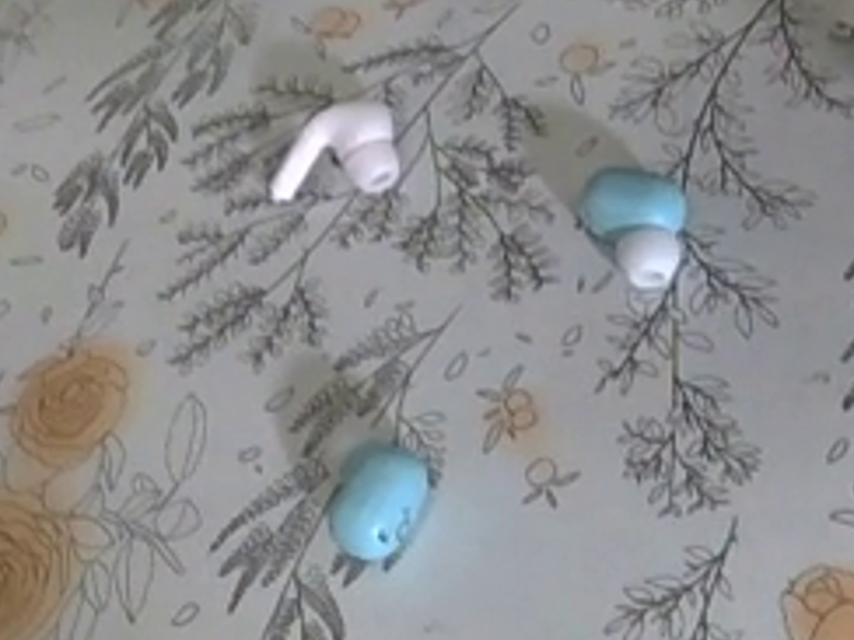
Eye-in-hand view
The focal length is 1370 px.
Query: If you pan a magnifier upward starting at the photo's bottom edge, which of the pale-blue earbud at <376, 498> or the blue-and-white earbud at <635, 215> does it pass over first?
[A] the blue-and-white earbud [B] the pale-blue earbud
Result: [B] the pale-blue earbud
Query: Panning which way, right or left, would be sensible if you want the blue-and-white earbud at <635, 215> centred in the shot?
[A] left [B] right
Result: [B] right
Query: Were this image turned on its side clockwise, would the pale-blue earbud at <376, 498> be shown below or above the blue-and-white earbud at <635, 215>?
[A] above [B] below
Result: [A] above
